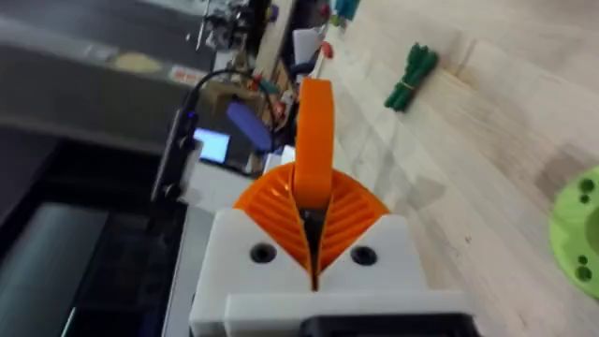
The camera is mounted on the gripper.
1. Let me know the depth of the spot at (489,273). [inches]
Roughly 12.3 inches.
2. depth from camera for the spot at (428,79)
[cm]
Roughly 45.8 centimetres.
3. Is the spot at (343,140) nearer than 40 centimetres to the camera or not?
No.
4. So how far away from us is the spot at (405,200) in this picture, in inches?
Roughly 17.8 inches.
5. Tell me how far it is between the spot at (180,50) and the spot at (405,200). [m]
Roughly 4.144 metres.
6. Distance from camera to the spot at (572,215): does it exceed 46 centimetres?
No.
